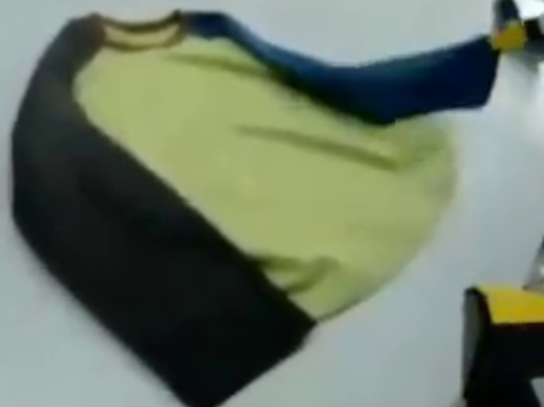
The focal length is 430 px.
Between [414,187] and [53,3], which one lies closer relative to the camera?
[414,187]

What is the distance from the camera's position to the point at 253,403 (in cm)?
21.7

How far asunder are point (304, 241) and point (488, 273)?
159 millimetres

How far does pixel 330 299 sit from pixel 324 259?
27 millimetres

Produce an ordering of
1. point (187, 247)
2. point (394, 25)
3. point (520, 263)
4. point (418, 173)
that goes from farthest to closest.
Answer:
point (394, 25) > point (418, 173) > point (520, 263) > point (187, 247)

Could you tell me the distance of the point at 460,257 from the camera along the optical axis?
32.2cm

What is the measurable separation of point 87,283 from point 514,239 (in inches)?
13.65

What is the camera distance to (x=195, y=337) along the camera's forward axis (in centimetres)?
23.2

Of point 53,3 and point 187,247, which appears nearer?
point 187,247

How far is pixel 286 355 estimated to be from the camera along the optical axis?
0.240 m

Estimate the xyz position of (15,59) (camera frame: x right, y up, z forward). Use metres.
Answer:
(-0.299, 0.158, 0.413)

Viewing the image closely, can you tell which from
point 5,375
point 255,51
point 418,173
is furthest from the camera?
point 255,51

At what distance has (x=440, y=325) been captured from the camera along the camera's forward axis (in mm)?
274

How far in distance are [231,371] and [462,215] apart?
24.6 cm

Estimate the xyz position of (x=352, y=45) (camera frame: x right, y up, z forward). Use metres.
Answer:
(0.124, 0.229, 0.597)

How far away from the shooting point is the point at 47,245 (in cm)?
24.5

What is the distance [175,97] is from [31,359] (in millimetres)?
287

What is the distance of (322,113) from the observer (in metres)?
0.424

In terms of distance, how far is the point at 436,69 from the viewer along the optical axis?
0.384 meters

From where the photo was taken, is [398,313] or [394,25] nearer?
[398,313]

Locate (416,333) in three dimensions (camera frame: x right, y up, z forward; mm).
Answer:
(97, -90, 267)

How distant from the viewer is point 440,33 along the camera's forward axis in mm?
732

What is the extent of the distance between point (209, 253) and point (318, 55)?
37.0cm
